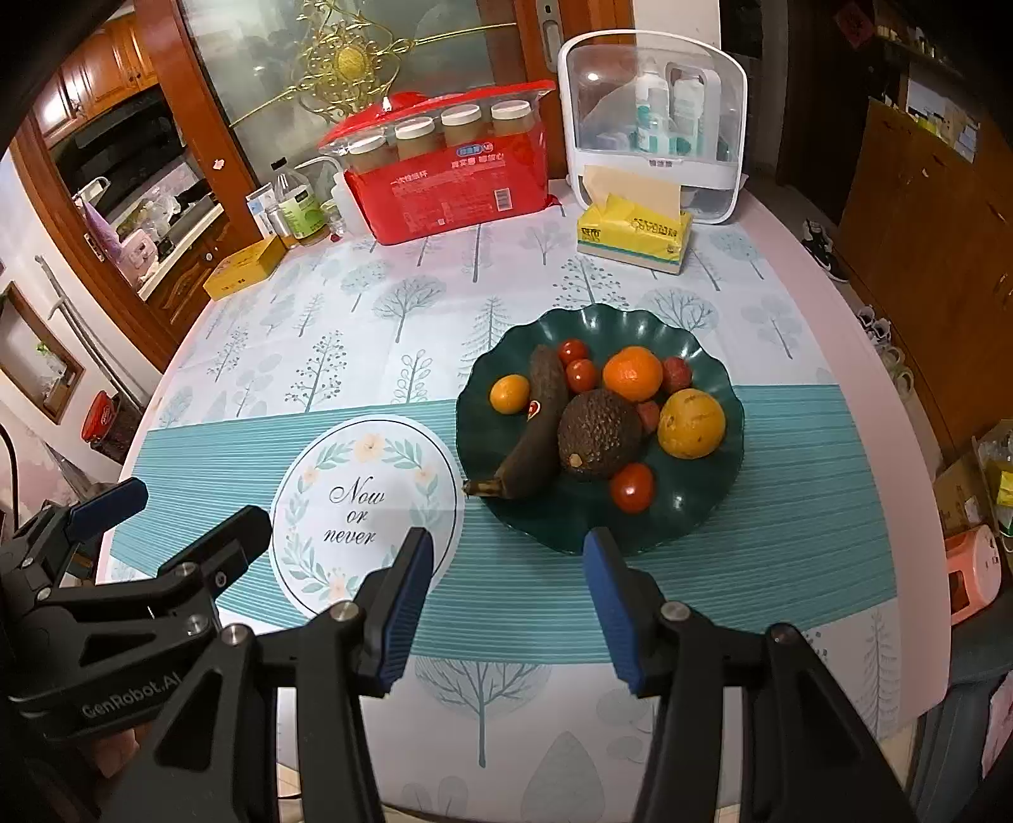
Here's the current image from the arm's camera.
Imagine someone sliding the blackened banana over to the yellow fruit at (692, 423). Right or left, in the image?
right
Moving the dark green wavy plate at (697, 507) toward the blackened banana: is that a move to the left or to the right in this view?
left
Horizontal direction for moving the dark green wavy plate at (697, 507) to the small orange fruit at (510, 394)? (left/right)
left
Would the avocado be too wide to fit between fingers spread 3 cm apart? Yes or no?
yes
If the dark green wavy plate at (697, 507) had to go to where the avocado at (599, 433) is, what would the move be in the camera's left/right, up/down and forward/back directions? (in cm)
left by 7.6 cm, then up by 5.2 cm, then back by 0.3 cm
